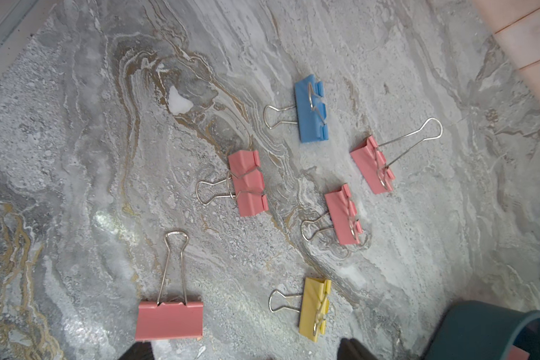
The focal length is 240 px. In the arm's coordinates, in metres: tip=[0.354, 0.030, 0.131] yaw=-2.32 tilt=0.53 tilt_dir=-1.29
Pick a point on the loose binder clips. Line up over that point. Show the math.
Loose binder clips: at (248, 183)
Going straight down, the gripper lands at: (206, 271)
Offset right in the image ≈ 0.032 m
Offset up in the image ≈ 0.070 m
Image right, in the arm's axes = (cos(yaw), sin(yaw)) = (cos(-2.32), sin(-2.32)) = (-0.681, -0.732)
Image up, in the arm's axes = (-sin(yaw), cos(yaw)) = (0.732, -0.681)
Move = offset right · image right + offset up · image up = 0.032 · (-0.681, -0.732) + 0.070 · (0.732, -0.681) = (0.029, -0.071) m
Goal = tip + move = (0.354, 0.030) + (0.029, -0.071) = (0.383, -0.041) m
Length of the move = √(0.029² + (-0.071)²) = 0.077 m
Lined up before moving (within 0.02 m)? 0.077 ≥ 0.02, so no
